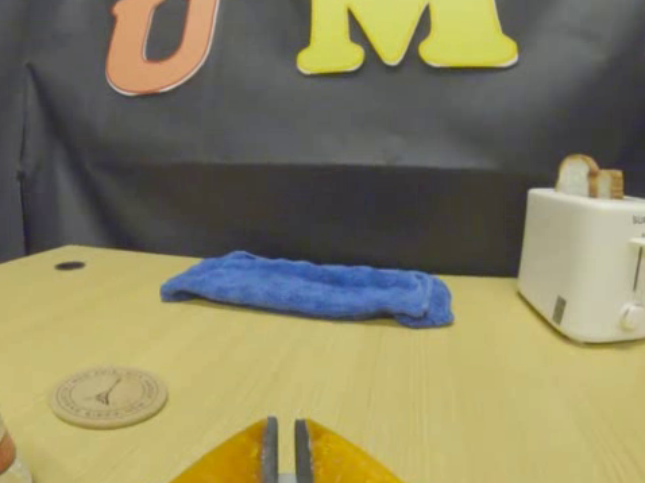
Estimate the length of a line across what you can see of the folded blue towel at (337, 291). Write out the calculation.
Actual size ≈ 36.2 cm
Edges: (179, 274), (451, 304)
Size in pixels = √((451 − 179)² + (304 − 274)²) = 274 px
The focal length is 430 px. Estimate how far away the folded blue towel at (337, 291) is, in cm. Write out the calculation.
Depth = focal length × actual size ÷ size in pixels = 430 × 36.2 ÷ 274 = 56.8 cm
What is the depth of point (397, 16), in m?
0.579
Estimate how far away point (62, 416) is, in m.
0.248
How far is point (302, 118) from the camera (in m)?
0.661
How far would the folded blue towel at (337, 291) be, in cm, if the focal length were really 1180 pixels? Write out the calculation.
Depth = focal length × actual size ÷ size in pixels = 1180 × 36.2 ÷ 274 = 155.9 cm
